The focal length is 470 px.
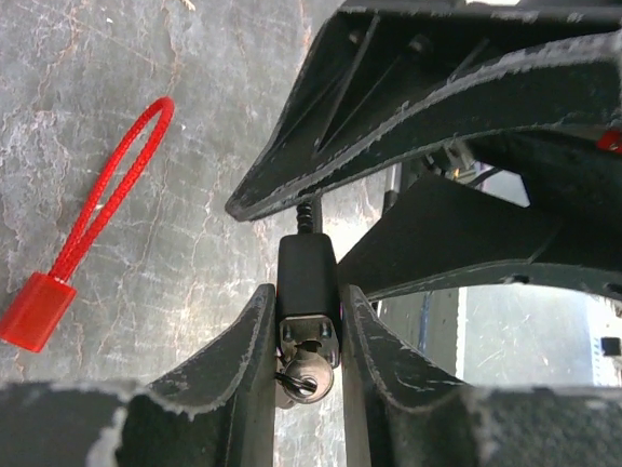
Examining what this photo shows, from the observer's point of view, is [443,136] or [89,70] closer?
[443,136]

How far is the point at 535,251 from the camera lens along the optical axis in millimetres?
164

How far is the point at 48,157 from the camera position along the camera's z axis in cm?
24.5

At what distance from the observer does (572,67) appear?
3.77 inches

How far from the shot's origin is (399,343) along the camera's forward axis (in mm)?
96

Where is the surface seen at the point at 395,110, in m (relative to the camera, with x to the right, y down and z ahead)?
(0.025, -0.036, 0.139)

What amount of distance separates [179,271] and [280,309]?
168 mm

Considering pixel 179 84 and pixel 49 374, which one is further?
pixel 179 84

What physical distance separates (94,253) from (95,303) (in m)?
0.027

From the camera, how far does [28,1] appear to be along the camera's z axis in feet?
0.836

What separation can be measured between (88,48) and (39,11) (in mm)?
29

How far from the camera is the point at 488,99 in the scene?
0.112m

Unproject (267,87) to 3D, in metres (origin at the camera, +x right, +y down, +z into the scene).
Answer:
(-0.033, -0.112, 0.360)

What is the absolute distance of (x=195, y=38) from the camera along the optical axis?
324 millimetres

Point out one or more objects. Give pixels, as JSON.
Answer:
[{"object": "silver key", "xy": [312, 379]}, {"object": "red loop tag", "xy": [82, 237]}, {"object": "small black cable lock", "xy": [310, 280]}]

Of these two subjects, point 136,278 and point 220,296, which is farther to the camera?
point 220,296

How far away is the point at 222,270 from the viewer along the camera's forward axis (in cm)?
30.0

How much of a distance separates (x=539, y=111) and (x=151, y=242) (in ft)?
0.729
